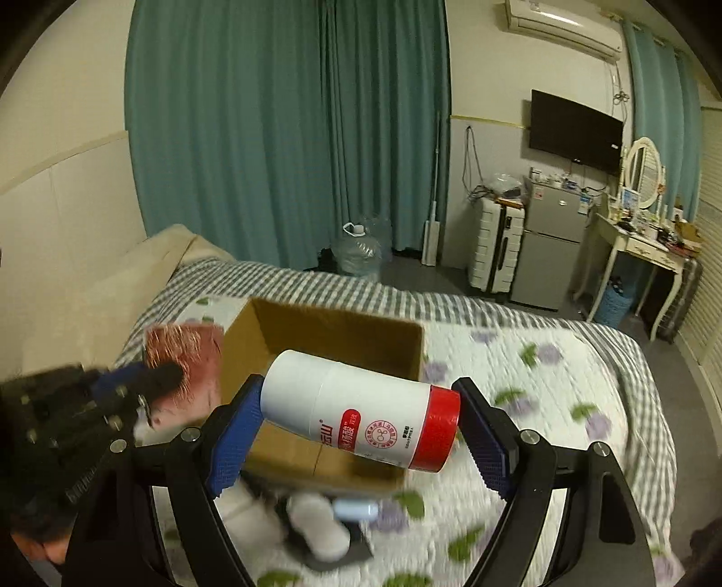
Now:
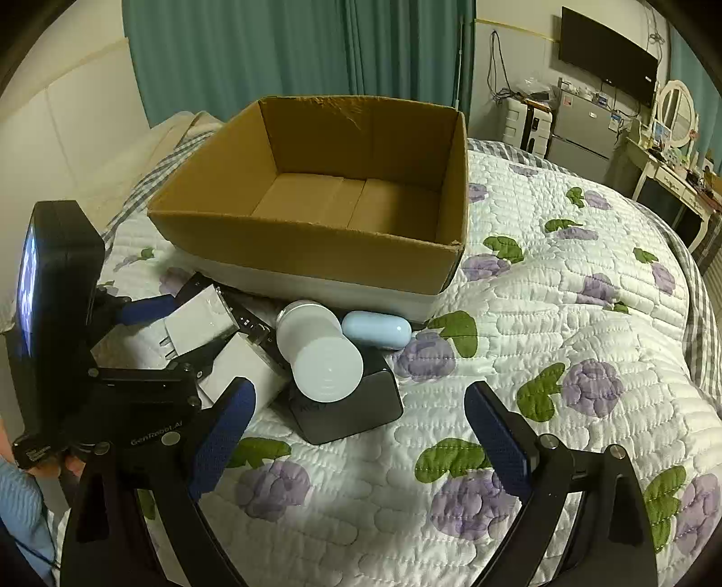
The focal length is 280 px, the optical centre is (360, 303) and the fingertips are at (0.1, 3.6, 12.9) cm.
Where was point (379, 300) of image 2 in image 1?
[355, 491]
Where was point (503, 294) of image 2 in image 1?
[446, 478]
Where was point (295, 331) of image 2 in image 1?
[304, 522]
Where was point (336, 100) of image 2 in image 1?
[316, 311]
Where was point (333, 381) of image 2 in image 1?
[332, 552]
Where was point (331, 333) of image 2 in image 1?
[329, 530]
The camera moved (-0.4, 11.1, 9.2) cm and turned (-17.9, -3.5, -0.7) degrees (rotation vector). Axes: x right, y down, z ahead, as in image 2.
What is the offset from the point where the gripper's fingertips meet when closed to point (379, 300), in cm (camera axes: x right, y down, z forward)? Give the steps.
Same point in image 1: (355, 491)
Lens distortion: too large to triangulate
Depth by eye ≈ 17.9 cm
Right of the camera = (x − centre x) × depth ÷ focal length = (379 − 360) × 17.9 ÷ 280 = 1.2 cm
Down from the camera = (y − centre y) × depth ÷ focal length = (300 − 303) × 17.9 ÷ 280 = -0.2 cm
Offset = (right, down, depth) − fingertips = (1.2, -0.2, 17.9) − (0.1, 3.6, 12.9) = (1.1, -3.8, 5.0) cm
Would closing now pinch that exact spot? no
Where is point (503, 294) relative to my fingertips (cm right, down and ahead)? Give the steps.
Same point in image 1: (446, 478)
Lens distortion: too large to triangulate
Depth by eye ≈ 19.6 cm
Right of the camera ≈ 11.1 cm
Down from the camera ≈ -0.7 cm
Offset = (right, down, depth) − fingertips = (11.1, -0.7, 19.6) − (0.1, 3.6, 12.9) = (11.0, -4.3, 6.7) cm
Would closing now pinch that exact spot? no
